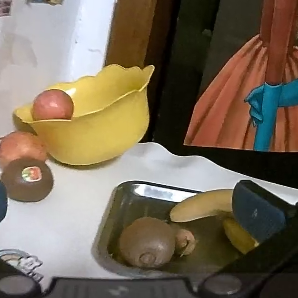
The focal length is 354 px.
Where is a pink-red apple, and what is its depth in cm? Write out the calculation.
Position in the image: (53, 105)
Edges: (31, 105), (73, 104)
Apparent span = sqrt((73 - 31)**2 + (105 - 104)**2) = 42 px
Physical span ~ 6.5 cm
Depth = focal length * physical span / apparent span = 354 * 6.5 / 42 = 54.8 cm
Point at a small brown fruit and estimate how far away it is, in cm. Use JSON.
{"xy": [184, 241], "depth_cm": 35.9}
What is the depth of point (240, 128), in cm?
101.7
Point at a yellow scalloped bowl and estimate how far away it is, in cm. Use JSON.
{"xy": [97, 118], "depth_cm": 46.0}
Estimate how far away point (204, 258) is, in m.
0.362
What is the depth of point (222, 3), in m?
0.889
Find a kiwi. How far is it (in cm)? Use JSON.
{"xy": [148, 241], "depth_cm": 32.1}
